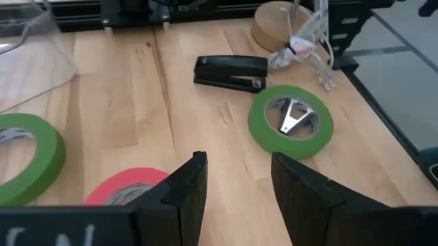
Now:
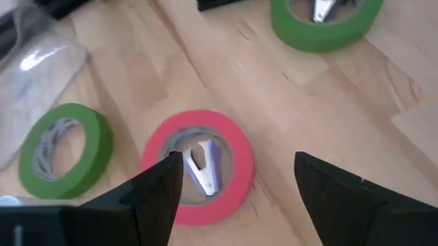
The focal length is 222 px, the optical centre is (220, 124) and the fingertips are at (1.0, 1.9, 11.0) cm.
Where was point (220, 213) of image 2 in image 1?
out of view
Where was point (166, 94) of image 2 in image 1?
[136, 142]
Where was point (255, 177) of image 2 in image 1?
out of view
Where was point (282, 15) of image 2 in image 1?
[257, 116]
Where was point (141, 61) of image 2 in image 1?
[125, 102]
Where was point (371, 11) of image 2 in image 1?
[322, 142]
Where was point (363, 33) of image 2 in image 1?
[313, 154]
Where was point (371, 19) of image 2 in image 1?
[321, 146]
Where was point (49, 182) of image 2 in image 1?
out of view
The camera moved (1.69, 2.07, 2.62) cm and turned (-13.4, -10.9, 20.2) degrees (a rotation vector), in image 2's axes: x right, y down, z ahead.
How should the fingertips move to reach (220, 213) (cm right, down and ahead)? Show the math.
Match in image 1: out of view, so can't triangulate
Estimated depth ≈ 20.2 cm
Right of the camera = (x - centre x) * depth / focal length = (220 - 220) * 20.2 / 222 = 0.0 cm
Down from the camera = (y - centre y) * depth / focal length = (213 - 124) * 20.2 / 222 = 8.1 cm
Offset = (right, down, depth) - fingertips = (0.0, 8.1, 20.2) - (1.0, 1.9, 11.0) = (-1.0, 6.2, 9.2) cm
If I closed now, would that point be between the fingertips? no
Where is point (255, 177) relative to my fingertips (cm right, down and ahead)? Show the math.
Match in image 1: out of view, so can't triangulate
Estimated depth ≈ 23.0 cm
Right of the camera = (x - centre x) * depth / focal length = (255 - 220) * 23.0 / 222 = 3.6 cm
Down from the camera = (y - centre y) * depth / focal length = (177 - 124) * 23.0 / 222 = 5.5 cm
Offset = (right, down, depth) - fingertips = (3.6, 5.5, 23.0) - (1.0, 1.9, 11.0) = (2.6, 3.6, 12.0) cm
If I closed now, would that point be between the fingertips? no
